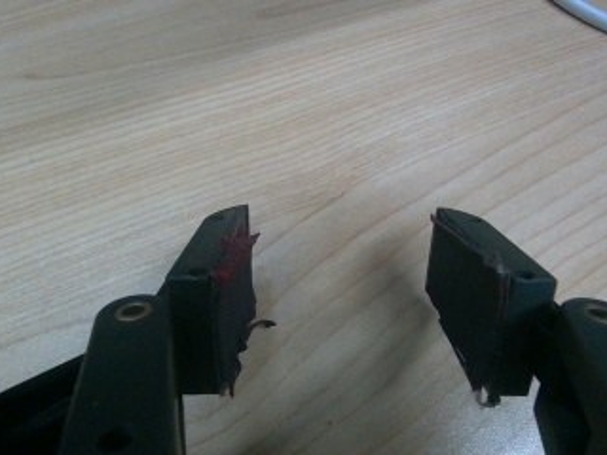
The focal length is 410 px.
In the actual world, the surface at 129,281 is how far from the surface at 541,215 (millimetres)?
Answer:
Approximately 121 millimetres
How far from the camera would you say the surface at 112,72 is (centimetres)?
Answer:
Approximately 14.9 centimetres
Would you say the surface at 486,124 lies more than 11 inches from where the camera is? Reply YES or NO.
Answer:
NO
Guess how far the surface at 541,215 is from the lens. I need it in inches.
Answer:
Approximately 4.9 inches
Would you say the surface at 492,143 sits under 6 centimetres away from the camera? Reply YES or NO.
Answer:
NO
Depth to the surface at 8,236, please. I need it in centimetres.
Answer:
Approximately 11.5 centimetres
